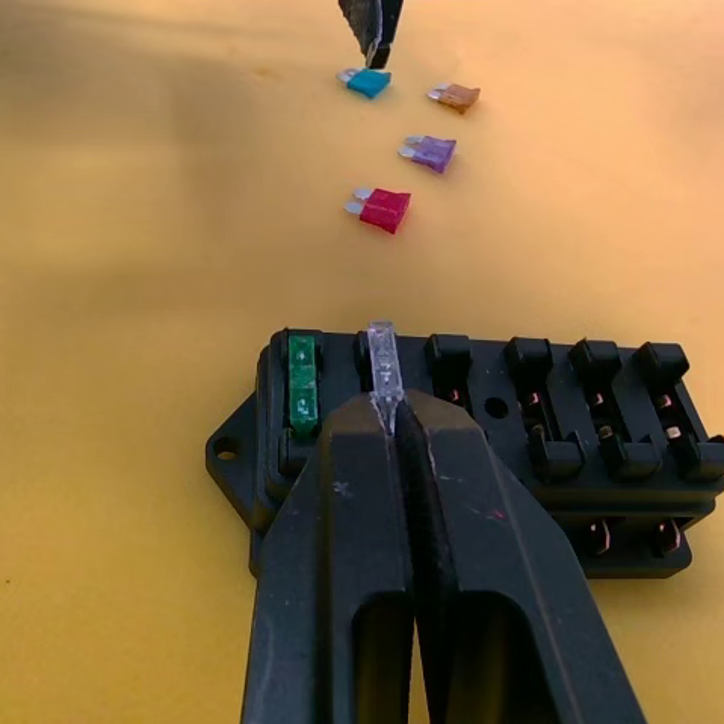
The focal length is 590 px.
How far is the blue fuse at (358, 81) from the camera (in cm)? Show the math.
Physical span ≈ 2.1 cm
Opposite edges: (339, 77), (386, 87)
Span in pixels = √((386 - 339)² + (87 - 77)²) = 48 px
Distance from the camera = focal length · physical span / span in pixels = 590 · 2.1 / 48 = 25.8 cm
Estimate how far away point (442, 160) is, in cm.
22.1
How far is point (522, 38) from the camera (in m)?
0.306
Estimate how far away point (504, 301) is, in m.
0.184
